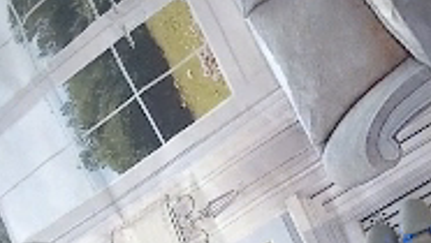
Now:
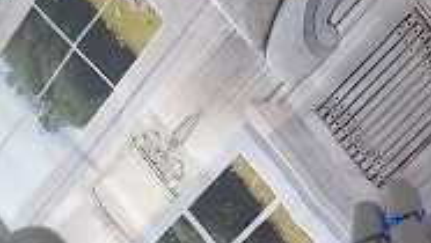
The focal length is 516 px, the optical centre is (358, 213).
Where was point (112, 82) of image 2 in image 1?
[163, 137]
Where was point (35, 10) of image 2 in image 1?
[111, 52]
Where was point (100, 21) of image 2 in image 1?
[169, 78]
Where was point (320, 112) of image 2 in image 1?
[364, 224]
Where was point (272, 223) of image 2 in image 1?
out of view
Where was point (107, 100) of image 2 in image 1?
[153, 154]
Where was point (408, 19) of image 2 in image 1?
out of view
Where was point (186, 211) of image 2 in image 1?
out of view
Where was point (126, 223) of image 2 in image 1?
out of view
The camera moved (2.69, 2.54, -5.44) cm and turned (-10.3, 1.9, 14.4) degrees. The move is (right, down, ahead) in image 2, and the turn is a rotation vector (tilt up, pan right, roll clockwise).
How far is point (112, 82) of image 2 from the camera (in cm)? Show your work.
Match in image 1: (163, 137)
Lens distortion: small, but non-square pixels can throw off triangulation
Depth by eye: about 76.4 cm
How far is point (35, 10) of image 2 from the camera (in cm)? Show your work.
Match in image 1: (111, 52)
Lens distortion: small, but non-square pixels can throw off triangulation
Depth by eye: about 74.4 cm
